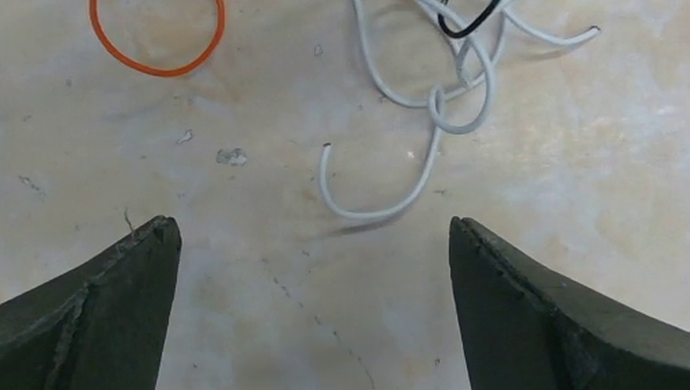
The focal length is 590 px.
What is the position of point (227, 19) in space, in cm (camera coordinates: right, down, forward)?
(-3.4, -5.1, 16.6)

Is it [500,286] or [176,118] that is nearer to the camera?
[500,286]

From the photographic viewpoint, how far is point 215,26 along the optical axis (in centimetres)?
16.7

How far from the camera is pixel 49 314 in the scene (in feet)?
0.279

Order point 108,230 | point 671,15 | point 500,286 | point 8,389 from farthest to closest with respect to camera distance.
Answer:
point 108,230 > point 671,15 > point 500,286 > point 8,389

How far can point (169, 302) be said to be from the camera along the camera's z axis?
140mm

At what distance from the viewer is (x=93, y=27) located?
170mm

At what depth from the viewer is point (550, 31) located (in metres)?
0.159

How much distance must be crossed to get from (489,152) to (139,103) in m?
0.102

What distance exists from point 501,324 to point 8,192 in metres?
0.152

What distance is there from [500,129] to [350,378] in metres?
0.083

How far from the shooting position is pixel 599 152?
162 mm

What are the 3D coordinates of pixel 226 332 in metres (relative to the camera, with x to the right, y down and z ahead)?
(-0.036, 0.041, 0.177)

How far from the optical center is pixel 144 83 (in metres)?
0.170

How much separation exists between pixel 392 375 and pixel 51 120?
0.128 metres

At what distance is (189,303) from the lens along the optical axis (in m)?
0.177

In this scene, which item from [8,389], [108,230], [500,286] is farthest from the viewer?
[108,230]

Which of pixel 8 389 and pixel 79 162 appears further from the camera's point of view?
pixel 79 162

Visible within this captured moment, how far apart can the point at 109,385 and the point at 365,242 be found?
85 mm

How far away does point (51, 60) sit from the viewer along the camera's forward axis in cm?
17.2

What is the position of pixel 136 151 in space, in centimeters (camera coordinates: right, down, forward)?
(-6.3, -1.3, 17.3)

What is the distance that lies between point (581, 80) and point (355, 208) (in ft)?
0.232

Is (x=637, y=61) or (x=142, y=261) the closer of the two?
(x=142, y=261)
